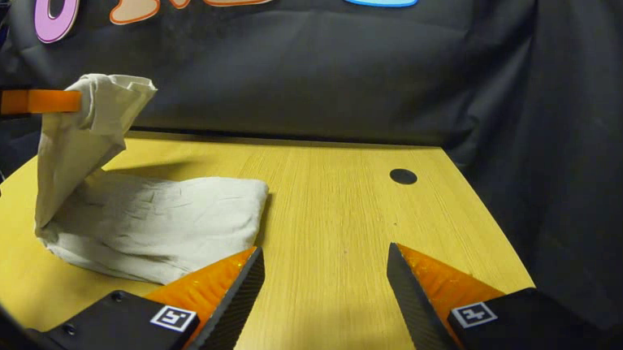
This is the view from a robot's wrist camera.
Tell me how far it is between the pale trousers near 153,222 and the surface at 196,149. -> 11.9 in
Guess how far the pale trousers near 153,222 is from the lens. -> 12.4 in
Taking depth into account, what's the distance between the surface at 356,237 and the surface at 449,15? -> 20.4 in
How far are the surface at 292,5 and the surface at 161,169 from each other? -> 18.4 in
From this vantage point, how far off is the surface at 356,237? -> 14.0 in
